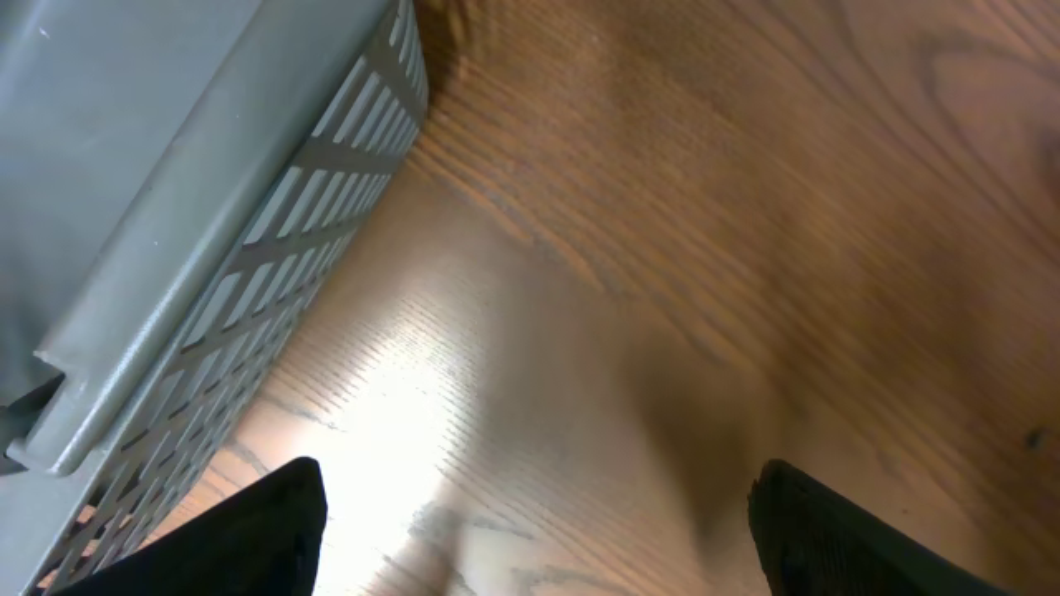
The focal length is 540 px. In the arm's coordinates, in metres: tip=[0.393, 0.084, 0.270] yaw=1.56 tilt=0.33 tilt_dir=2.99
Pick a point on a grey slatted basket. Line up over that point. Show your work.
Grey slatted basket: at (217, 216)
Where the gripper would land: (512, 293)
Gap right in the picture ≈ -0.065 m
Gap up in the picture ≈ 0.048 m
Picture right, in the arm's axes = (cos(yaw), sin(yaw)) = (cos(1.56), sin(1.56)) = (0.011, 1.000)
Picture up, in the arm's axes = (-sin(yaw), cos(yaw)) = (-1.000, 0.011)
Move = gap right × picture right + gap up × picture up = -0.065 × (0.011, 1.000) + 0.048 × (-1.000, 0.011) = (-0.049, -0.064) m
Target = tip + move = (0.393, 0.084) + (-0.049, -0.064) = (0.344, 0.020) m
Length of the move = √((-0.049)² + (-0.064)²) = 0.081 m
Lined up already (within 0.02 m)? 0.081 ≥ 0.02, so no
